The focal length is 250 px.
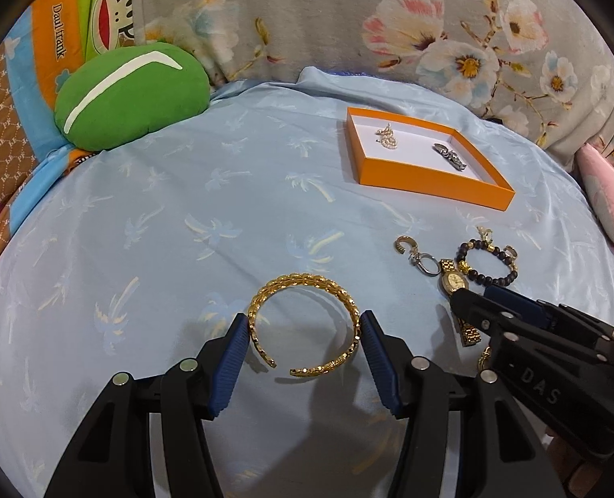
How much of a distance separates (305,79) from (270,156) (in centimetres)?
28.2

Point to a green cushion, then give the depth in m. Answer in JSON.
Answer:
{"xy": [130, 97], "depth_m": 0.302}

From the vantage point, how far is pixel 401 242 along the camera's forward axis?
0.616 feet

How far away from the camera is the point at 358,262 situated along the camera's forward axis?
0.17 metres

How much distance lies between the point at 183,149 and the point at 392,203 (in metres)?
0.28

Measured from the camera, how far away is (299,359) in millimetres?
121

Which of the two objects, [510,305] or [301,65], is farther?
[301,65]

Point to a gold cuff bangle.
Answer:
[302, 286]

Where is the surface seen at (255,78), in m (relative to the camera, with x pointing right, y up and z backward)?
(-0.120, 0.405, -0.474)

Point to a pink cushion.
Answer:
(602, 189)

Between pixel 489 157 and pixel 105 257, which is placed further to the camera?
pixel 489 157

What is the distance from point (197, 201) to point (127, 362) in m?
0.15

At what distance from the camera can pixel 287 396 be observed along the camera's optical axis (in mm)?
107

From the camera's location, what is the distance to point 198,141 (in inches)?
12.02

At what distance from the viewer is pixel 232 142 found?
0.987 feet

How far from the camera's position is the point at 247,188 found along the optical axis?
22.5 cm

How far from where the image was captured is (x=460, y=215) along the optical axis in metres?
0.22

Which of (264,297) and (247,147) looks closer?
(264,297)

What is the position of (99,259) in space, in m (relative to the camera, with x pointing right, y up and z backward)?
(-0.176, -0.008, -0.154)

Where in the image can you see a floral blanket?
(442, 40)

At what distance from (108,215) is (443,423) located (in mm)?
294
